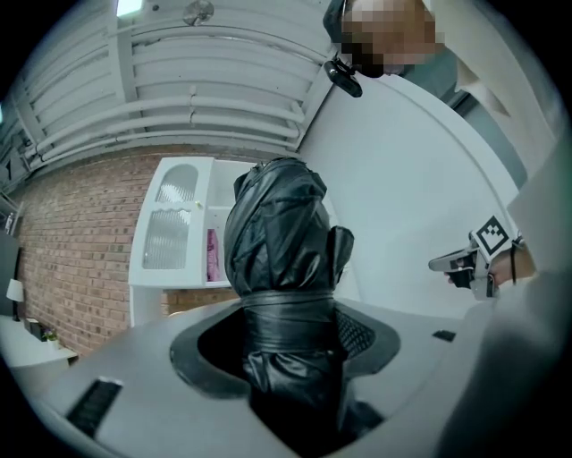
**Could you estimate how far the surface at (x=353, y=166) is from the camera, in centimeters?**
About 86.4 cm

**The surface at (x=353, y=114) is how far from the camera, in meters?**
About 0.789 m

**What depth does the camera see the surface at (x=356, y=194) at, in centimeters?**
About 86.0 cm

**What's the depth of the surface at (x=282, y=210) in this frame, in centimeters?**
About 8.9 cm

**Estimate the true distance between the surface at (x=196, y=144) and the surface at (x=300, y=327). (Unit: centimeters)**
About 164.2 cm

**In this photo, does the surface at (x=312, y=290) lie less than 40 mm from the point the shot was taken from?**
No

